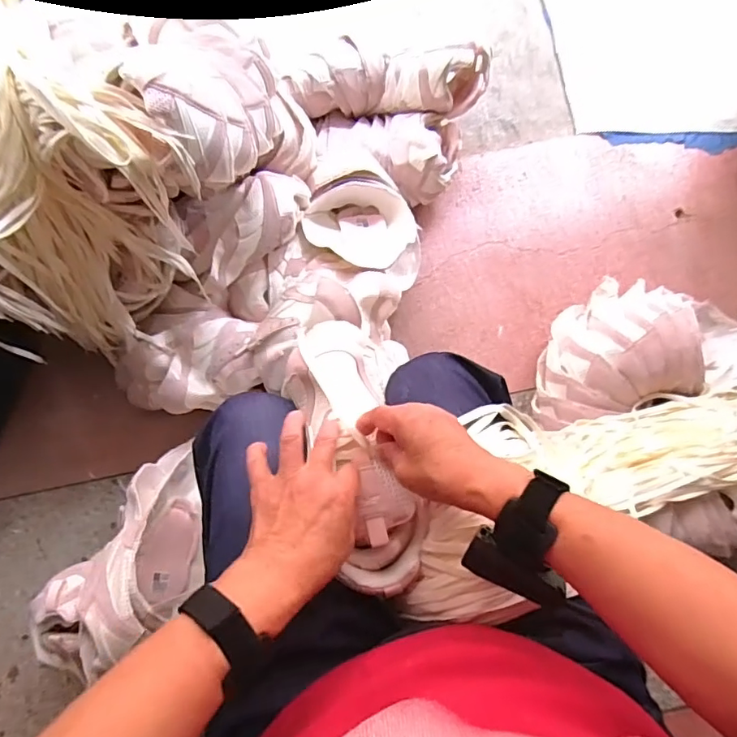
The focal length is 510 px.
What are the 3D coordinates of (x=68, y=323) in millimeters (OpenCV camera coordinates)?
(-456, -68, 772)

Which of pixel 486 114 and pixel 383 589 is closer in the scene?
pixel 383 589

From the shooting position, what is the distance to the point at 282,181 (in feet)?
2.626

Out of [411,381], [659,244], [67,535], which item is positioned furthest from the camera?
[659,244]

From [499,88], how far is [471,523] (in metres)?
1.066

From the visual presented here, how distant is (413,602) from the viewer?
446 millimetres

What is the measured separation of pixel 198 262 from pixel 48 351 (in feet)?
1.190

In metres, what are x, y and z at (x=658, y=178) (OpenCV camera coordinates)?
(0.590, -0.385, 1.033)

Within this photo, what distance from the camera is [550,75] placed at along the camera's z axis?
1131mm

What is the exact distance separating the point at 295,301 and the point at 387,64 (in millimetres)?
492

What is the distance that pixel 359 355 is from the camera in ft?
1.680

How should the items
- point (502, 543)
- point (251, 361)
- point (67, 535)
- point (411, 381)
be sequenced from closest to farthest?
point (502, 543)
point (411, 381)
point (251, 361)
point (67, 535)

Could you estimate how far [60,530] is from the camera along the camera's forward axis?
2.858ft

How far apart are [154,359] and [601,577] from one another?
2.281 ft

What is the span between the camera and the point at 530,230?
1017 mm

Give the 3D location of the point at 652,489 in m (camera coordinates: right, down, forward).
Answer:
(0.410, 0.174, 0.732)

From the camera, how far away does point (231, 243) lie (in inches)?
30.05

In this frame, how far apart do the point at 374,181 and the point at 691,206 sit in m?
0.645

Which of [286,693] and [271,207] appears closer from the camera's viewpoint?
[286,693]

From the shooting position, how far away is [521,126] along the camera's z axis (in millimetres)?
1095

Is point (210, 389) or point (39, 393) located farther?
point (39, 393)

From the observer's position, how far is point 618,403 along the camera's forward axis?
2.610 ft

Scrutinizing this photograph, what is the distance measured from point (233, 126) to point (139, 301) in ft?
1.000
